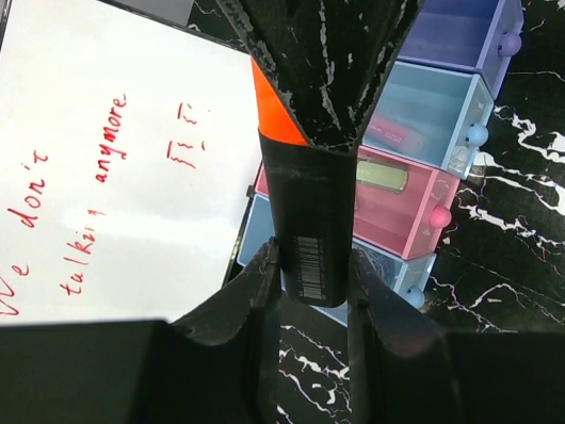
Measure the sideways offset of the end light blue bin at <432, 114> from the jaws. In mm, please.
Approximately 103 mm to the right.
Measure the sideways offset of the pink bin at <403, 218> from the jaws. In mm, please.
Approximately 78 mm to the right.
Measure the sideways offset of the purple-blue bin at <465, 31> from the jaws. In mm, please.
Approximately 130 mm to the right.
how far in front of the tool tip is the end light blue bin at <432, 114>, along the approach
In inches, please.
Around 9.2 in to go.
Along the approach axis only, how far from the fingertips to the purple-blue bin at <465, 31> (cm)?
The purple-blue bin at <465, 31>: 28.4 cm.
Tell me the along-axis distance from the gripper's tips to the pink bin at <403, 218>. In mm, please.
Still 165 mm.
